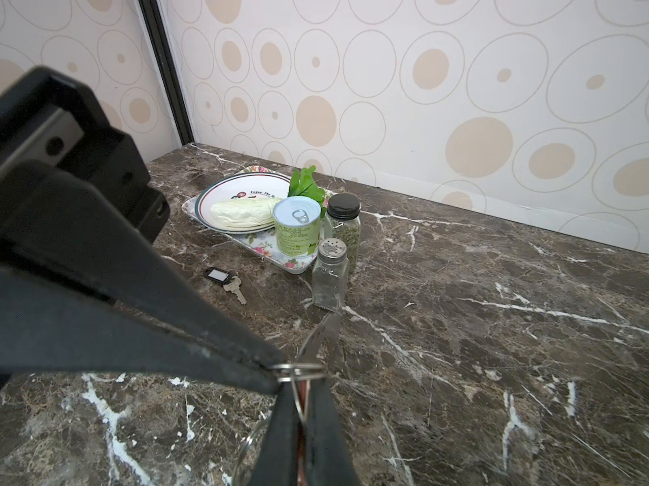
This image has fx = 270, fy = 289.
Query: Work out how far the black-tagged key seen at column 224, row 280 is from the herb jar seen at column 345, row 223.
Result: I get 0.193 m.
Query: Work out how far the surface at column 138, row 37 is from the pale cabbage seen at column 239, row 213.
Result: I get 0.571 m.
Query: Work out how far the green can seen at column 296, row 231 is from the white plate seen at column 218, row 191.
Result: I get 0.243 m.
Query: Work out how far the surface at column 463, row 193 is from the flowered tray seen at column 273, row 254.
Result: I get 0.405 m.
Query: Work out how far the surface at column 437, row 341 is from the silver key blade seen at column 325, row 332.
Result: I get 0.134 m.
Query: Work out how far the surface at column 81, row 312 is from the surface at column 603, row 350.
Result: I get 0.480 m.
